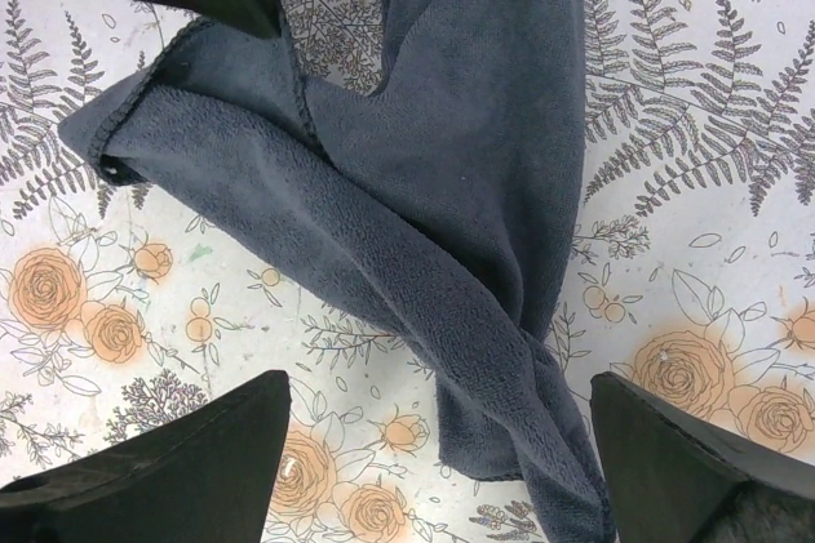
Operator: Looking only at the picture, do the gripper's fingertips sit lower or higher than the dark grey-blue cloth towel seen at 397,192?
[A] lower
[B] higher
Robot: A
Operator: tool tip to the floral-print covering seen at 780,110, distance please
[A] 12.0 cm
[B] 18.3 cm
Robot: B
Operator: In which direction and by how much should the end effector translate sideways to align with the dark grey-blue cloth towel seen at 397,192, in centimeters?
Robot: Left 1.6 cm.
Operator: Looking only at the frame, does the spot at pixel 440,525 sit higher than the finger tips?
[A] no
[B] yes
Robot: A
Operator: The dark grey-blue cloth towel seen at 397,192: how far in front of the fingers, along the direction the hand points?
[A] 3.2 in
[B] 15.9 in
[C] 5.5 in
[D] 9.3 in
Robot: A
